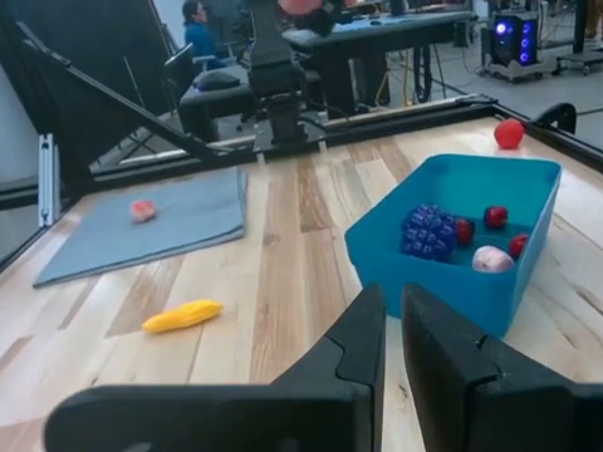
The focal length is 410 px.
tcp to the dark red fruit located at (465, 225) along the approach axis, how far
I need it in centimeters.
26.2 centimeters.
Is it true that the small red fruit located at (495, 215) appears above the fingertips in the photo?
Yes.
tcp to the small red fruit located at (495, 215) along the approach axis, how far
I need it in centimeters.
27.9 centimeters.
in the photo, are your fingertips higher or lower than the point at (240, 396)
Higher.
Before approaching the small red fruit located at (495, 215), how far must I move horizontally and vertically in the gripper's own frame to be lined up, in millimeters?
128 millimeters right; 72 millimeters down.
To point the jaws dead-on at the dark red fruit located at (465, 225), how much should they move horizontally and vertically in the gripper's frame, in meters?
0.094 meters right; 0.076 meters down.
